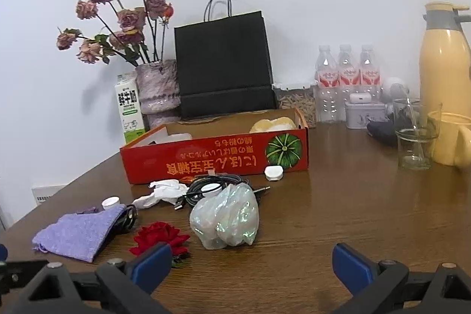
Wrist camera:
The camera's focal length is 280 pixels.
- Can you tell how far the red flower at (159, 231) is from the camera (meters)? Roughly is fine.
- About 0.27 meters
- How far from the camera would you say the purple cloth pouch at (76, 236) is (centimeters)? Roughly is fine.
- About 30 centimeters
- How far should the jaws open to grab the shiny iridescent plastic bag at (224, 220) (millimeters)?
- About 68 millimeters
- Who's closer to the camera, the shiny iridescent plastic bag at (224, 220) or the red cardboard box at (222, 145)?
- The shiny iridescent plastic bag
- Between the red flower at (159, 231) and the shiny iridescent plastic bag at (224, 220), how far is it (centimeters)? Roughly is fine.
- About 7 centimeters
